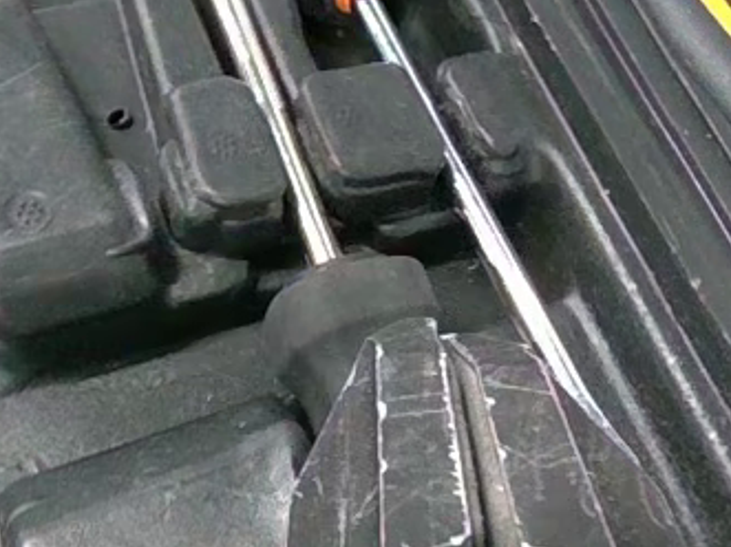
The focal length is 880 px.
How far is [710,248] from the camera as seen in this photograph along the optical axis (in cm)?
11.6

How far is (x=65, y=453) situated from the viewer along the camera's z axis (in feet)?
0.37

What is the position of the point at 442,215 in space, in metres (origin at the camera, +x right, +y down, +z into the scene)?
(0.011, -0.009, 0.128)

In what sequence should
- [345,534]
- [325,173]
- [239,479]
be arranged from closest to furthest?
[345,534]
[239,479]
[325,173]

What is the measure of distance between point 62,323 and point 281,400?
29 mm

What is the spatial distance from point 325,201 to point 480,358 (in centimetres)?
4.0

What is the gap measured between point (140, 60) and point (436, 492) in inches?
3.25

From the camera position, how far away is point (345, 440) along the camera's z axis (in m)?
0.08

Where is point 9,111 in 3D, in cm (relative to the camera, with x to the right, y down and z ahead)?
(-4.4, -2.0, 11.1)

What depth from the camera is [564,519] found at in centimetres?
6.5

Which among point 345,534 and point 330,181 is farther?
point 330,181

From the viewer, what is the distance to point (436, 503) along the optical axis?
0.07 metres

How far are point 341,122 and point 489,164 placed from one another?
22 mm

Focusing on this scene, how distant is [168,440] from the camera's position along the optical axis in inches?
4.01

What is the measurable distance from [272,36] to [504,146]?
0.120 ft

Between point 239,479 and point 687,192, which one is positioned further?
point 687,192

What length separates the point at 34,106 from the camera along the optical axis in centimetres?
11.2

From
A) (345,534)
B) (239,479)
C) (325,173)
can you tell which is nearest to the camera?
(345,534)

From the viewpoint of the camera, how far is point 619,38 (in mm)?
128

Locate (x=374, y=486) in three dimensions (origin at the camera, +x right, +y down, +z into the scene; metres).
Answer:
(0.001, 0.017, 0.069)

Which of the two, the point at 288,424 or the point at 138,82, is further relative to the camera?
the point at 138,82

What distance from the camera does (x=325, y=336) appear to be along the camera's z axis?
3.80 inches
